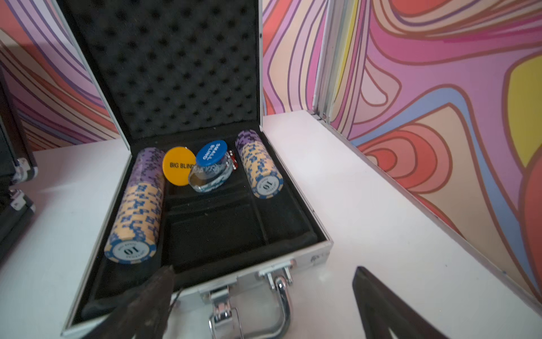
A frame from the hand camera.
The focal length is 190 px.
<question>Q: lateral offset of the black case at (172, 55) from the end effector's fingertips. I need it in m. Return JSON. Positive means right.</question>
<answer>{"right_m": -0.120}</answer>
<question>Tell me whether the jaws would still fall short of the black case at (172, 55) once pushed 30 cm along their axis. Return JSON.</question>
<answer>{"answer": false}</answer>
